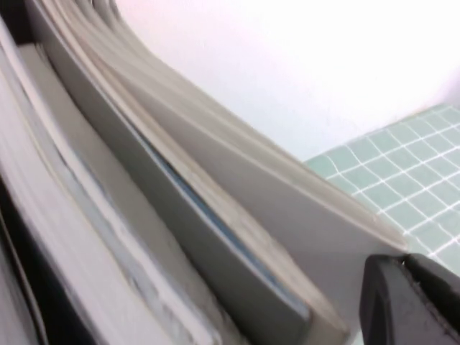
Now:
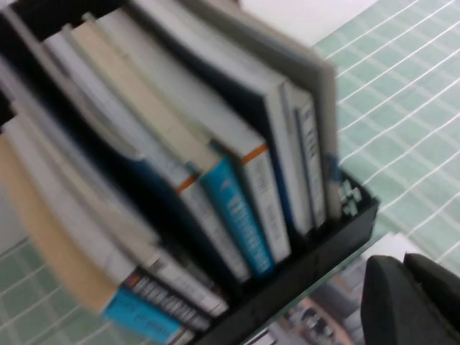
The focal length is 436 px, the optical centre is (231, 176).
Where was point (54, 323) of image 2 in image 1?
out of view
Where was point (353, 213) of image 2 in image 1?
out of view
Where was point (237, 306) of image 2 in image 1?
out of view
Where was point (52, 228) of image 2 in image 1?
out of view
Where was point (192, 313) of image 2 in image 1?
out of view
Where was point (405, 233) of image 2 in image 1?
out of view
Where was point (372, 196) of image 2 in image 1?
out of view
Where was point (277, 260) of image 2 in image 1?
out of view
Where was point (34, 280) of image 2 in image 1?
out of view
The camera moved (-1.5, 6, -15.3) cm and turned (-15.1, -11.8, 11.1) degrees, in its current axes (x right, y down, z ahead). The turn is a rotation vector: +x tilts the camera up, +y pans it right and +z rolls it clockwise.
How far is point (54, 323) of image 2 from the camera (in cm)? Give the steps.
Match in image 1: out of view, so can't triangulate
Depth ≈ 51.2 cm
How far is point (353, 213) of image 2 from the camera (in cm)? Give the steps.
Match in image 1: out of view, so can't triangulate
Depth ≈ 46.5 cm
